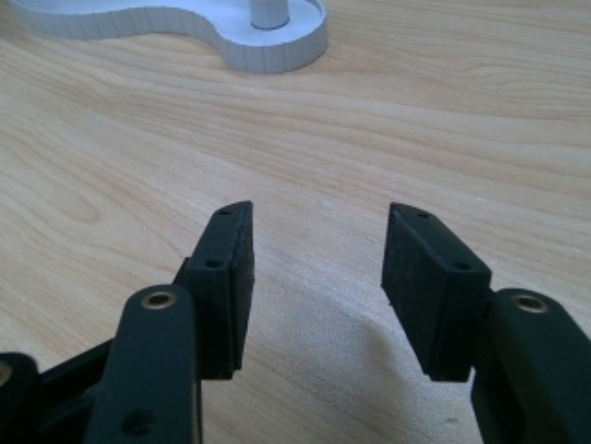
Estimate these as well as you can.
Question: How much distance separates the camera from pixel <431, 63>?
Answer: around 0.198 metres

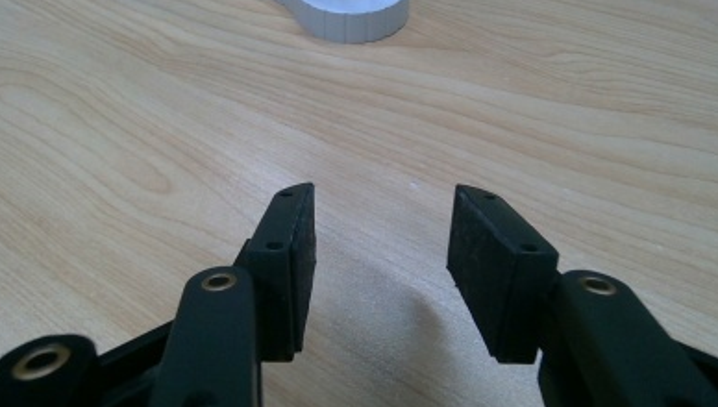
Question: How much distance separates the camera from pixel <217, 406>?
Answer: around 0.046 metres

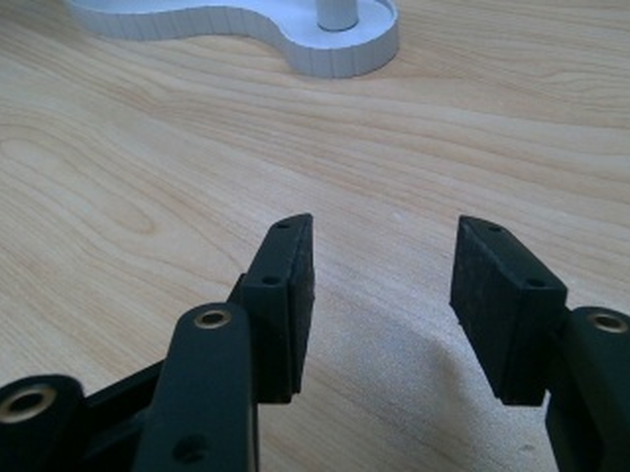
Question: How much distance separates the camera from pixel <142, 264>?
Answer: around 0.149 metres

